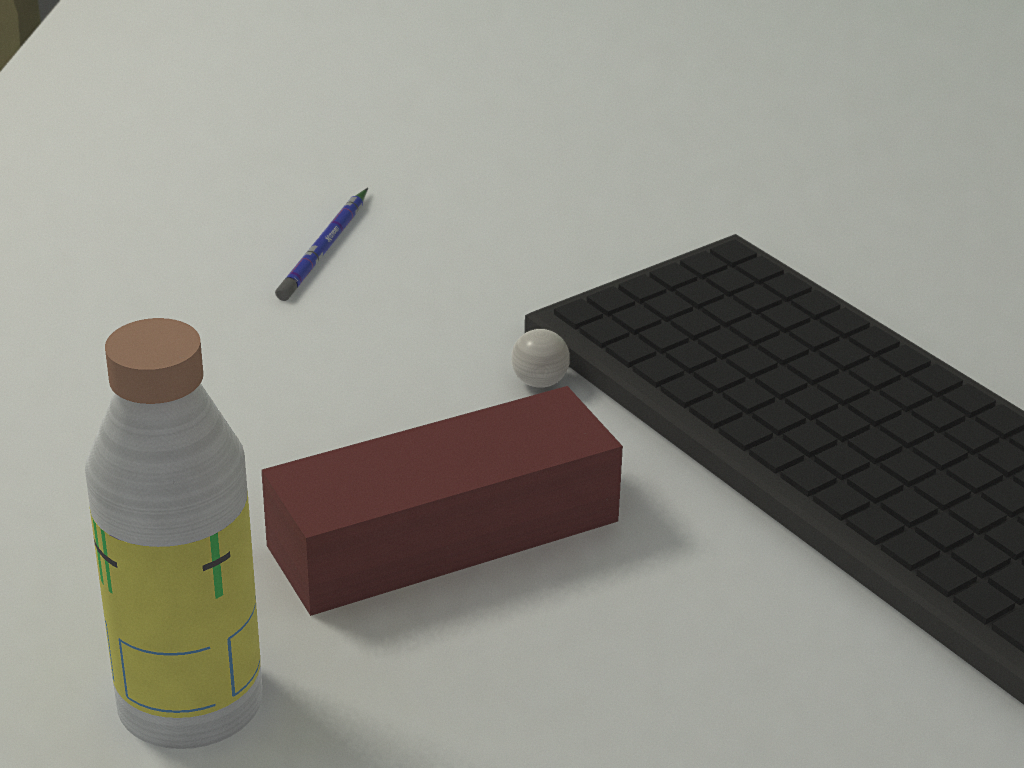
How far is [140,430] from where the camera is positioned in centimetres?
62.1

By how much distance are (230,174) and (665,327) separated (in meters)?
0.28

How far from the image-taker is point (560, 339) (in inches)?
34.05

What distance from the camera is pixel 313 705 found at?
0.70 meters

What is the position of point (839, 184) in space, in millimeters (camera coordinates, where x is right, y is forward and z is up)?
(173, 1035, 106)

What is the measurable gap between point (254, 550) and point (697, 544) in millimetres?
177

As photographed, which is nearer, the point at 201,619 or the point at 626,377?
the point at 201,619

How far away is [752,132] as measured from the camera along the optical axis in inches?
42.67

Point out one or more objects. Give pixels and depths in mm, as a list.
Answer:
- pen (320, 247): 960 mm
- bottle (173, 544): 634 mm

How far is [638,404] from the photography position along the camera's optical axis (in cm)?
84.9

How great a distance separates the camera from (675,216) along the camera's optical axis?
3.295ft

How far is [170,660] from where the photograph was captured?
2.171ft

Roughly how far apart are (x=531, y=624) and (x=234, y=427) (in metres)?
0.18

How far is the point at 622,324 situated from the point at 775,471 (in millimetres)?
124

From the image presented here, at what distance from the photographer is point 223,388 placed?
86.9 centimetres

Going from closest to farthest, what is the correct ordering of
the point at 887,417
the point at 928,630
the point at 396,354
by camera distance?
the point at 928,630 < the point at 887,417 < the point at 396,354

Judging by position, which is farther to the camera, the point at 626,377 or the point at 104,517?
the point at 626,377

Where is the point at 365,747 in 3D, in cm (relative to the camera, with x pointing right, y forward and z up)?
(-5.2, 68.8, -12.8)
